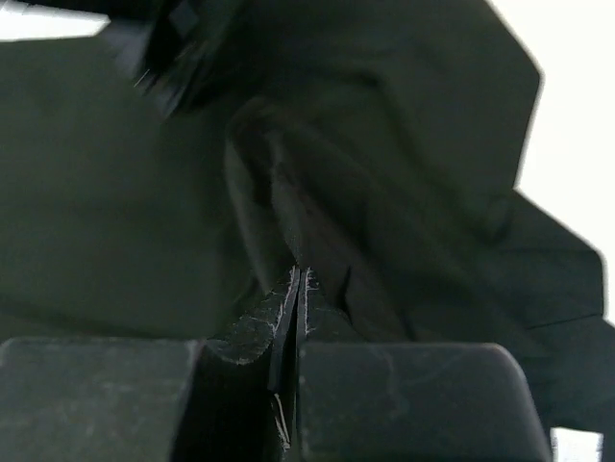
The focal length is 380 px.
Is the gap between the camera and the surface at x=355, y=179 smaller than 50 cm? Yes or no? Yes.
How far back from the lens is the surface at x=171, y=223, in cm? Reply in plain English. The surface at x=171, y=223 sits 30.4 cm from the camera.
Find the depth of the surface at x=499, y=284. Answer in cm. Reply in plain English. The surface at x=499, y=284 sits 26.0 cm from the camera.
